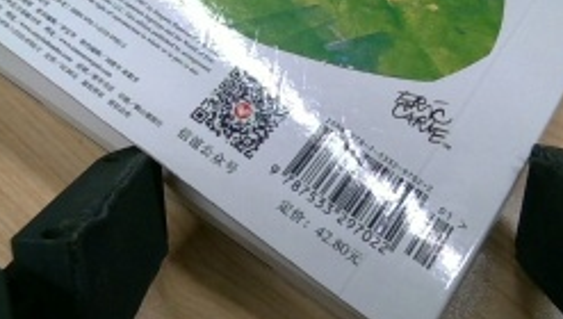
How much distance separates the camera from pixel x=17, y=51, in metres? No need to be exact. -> Close to 0.10m.
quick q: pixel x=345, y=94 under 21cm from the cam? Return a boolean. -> True
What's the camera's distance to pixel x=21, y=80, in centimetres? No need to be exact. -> About 13cm from the camera.
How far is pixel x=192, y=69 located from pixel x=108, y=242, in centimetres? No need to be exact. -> I'd say 4cm.
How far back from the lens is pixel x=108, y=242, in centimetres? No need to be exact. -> 7cm, roughly.
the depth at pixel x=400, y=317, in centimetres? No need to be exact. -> Estimated at 8cm.
